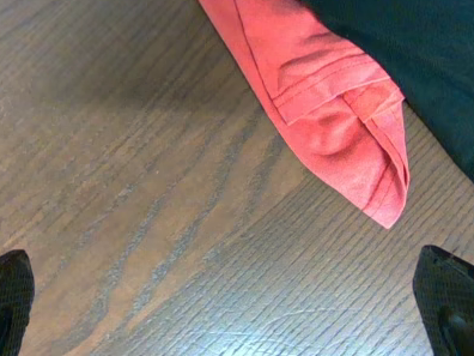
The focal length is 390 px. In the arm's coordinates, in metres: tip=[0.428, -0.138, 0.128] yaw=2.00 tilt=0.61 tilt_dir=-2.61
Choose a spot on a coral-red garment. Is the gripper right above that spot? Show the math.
Coral-red garment: pixel (326, 91)
Spot straight below the gripper: (237, 238)
Gap right in the image ≈ 0.049 m
Gap up in the image ≈ 0.081 m
Image right, in the arm's axes = (cos(yaw), sin(yaw)) = (cos(2.00), sin(2.00)) = (-0.416, 0.909)
Image up, in the arm's axes = (-sin(yaw), cos(yaw)) = (-0.909, -0.416)
Move = gap right × image right + gap up × image up = 0.049 × (-0.416, 0.909) + 0.081 × (-0.909, -0.416) = (-0.094, 0.011) m
Goal = tip + move = (0.428, -0.138) + (-0.094, 0.011) = (0.334, -0.127) m
Distance to move = √((-0.094)² + 0.011²) = 0.095 m
Lined up (within 0.02 m)? 0.095 ≥ 0.02, so no
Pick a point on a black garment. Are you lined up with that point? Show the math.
Black garment: pixel (469, 1)
Spot straight below the gripper: (237, 238)
Gap right in the image ≈ 0.137 m
Gap up in the image ≈ 0.138 m
Image right, in the arm's axes = (cos(yaw), sin(yaw)) = (cos(2.00), sin(2.00)) = (-0.416, 0.909)
Image up, in the arm's axes = (-sin(yaw), cos(yaw)) = (-0.909, -0.416)
Move = gap right × image right + gap up × image up = 0.137 × (-0.416, 0.909) + 0.138 × (-0.909, -0.416) = (-0.182, 0.067) m
Goal = tip + move = (0.428, -0.138) + (-0.182, 0.067) = (0.246, -0.071) m
Distance to move = √((-0.182)² + 0.067²) = 0.194 m
Lined up (within 0.02 m)? 0.194 ≥ 0.02, so no
